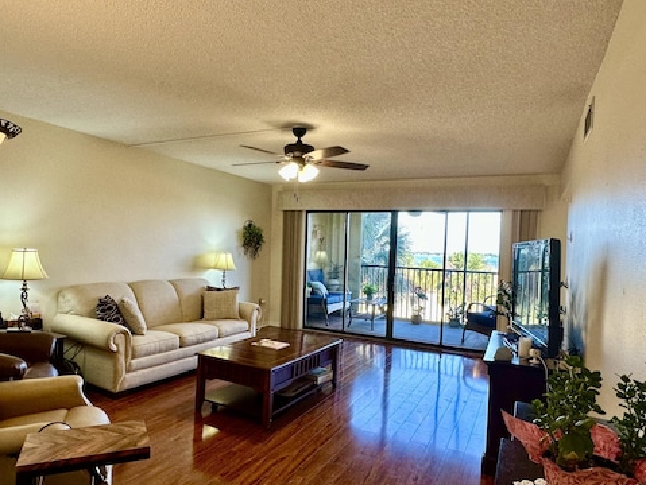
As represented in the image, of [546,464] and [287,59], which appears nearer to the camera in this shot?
[546,464]

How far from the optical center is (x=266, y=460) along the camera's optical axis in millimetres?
2650

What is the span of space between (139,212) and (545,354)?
4259 millimetres

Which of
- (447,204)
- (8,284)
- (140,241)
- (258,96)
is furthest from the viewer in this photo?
(447,204)

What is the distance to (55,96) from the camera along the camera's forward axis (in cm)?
309

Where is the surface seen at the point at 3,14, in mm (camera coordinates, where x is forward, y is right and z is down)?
(1975, -1540, -1098)

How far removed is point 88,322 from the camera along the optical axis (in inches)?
141

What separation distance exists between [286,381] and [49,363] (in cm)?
181

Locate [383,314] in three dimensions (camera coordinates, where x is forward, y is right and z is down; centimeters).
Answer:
(649, 92, 112)

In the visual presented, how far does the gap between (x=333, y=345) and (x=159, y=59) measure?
2796mm

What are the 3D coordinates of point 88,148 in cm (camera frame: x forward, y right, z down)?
(423, -243, -96)

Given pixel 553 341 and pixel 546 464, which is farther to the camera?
pixel 553 341

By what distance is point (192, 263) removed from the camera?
5.55m

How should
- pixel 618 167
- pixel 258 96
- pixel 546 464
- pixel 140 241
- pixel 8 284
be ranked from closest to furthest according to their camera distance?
pixel 546 464, pixel 618 167, pixel 258 96, pixel 8 284, pixel 140 241

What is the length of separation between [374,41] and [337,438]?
2.60m

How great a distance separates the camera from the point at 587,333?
2.30 metres

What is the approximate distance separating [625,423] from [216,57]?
2410 millimetres

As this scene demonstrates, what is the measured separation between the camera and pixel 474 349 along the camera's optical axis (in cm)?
579

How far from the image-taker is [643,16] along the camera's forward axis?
154cm

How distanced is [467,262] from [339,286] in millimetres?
2018

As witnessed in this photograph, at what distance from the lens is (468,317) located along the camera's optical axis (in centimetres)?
547

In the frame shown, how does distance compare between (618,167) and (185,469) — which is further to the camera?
(185,469)

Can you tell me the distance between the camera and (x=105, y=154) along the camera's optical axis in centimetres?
442
